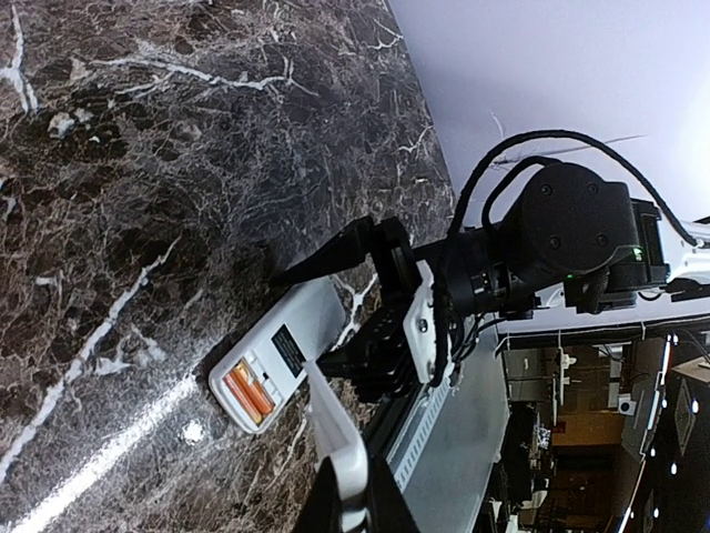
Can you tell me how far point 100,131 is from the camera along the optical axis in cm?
17.2

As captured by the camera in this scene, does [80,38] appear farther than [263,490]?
No

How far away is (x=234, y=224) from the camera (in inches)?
9.94

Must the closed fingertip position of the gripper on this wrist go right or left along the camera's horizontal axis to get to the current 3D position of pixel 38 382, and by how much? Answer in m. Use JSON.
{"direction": "left", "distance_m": 0.148}

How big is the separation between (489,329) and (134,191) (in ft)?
2.52

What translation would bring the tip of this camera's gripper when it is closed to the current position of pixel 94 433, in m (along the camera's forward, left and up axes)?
(0.060, 0.130, -0.030)

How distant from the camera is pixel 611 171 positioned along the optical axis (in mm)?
580

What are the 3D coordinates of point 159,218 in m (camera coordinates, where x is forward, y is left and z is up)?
(0.203, 0.109, 0.029)

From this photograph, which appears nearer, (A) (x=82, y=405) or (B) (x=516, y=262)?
(A) (x=82, y=405)

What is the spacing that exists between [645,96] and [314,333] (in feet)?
2.31

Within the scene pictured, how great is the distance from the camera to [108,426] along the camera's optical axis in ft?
0.52

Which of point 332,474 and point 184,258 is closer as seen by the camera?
point 332,474

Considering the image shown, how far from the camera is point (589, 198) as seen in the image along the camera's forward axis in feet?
0.53

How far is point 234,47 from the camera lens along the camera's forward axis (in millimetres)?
261

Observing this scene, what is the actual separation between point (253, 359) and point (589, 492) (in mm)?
4970

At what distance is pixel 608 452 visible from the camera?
3.40 m

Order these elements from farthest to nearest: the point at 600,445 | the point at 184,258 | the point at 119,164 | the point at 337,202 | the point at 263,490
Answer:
1. the point at 600,445
2. the point at 337,202
3. the point at 263,490
4. the point at 184,258
5. the point at 119,164

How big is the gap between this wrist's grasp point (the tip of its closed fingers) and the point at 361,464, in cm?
1.7

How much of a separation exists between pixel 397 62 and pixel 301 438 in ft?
1.79

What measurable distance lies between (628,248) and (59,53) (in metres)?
0.32

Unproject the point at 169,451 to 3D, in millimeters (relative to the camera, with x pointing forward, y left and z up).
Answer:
(187, 102, -106)

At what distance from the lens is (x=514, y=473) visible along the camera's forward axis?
116.53 inches

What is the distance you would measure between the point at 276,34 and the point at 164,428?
1.092ft

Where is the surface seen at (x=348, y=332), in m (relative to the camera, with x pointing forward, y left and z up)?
(0.350, -0.003, -0.060)

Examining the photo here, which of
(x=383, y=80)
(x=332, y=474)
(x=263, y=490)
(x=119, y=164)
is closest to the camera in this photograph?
(x=332, y=474)

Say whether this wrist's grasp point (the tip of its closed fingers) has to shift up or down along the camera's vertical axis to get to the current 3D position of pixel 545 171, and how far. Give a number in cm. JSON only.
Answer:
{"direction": "up", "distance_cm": 10.1}

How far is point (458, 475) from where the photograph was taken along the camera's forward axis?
1.857 feet
